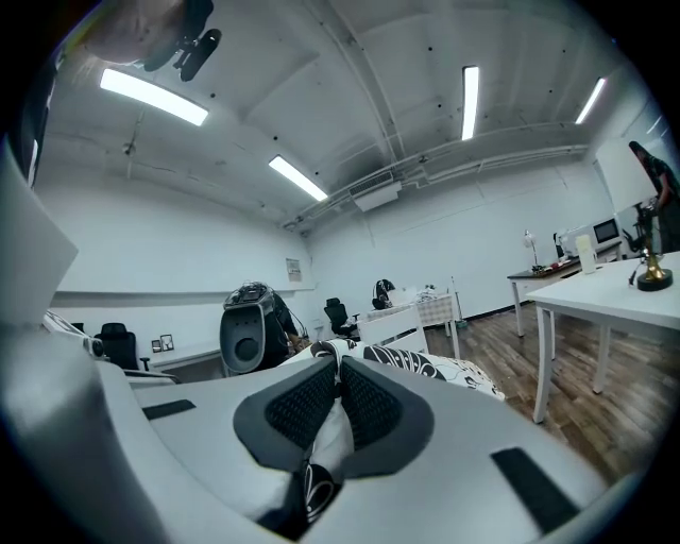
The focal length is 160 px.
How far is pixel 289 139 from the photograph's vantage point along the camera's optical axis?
6.444 ft

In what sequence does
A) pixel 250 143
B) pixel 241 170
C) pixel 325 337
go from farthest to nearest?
pixel 325 337 → pixel 241 170 → pixel 250 143

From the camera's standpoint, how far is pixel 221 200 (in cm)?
233.7

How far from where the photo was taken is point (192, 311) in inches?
68.48

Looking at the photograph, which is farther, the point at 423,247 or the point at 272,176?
the point at 423,247

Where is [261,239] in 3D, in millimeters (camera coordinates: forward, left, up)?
(3098, 1640, 776)

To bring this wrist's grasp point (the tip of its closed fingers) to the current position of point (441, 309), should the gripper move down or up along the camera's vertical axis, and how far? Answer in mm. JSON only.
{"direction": "down", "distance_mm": 310}

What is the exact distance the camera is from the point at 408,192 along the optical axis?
3289 millimetres

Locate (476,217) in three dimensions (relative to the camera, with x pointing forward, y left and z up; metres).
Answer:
(2.603, -2.805, 1.229)

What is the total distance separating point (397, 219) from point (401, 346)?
10.867 ft

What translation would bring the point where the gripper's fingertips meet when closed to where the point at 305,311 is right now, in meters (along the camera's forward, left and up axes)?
(3.668, 0.841, -0.798)

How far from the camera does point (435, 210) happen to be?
9.922 ft

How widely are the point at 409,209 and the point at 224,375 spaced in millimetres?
4635

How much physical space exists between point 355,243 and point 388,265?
3.149ft

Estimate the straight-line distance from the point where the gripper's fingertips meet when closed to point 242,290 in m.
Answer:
1.394

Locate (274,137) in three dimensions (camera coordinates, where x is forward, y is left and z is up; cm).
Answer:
(183.9, 98.1, 207.7)

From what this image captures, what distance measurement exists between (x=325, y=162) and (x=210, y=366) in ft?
12.599

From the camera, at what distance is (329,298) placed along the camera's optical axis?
4.069m

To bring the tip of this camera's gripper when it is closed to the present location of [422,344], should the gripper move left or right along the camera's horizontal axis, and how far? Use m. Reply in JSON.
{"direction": "right", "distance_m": 0.434}

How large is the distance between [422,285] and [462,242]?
122.0 cm

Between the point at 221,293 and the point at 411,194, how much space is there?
4.251 m

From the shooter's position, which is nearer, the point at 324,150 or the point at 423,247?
the point at 324,150

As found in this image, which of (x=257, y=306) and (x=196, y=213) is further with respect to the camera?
(x=196, y=213)

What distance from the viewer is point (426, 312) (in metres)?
1.655

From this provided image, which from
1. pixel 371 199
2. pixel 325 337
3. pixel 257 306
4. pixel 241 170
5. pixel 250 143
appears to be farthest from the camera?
pixel 325 337

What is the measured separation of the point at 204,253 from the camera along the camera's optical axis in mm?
2036

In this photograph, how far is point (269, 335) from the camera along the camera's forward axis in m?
1.112
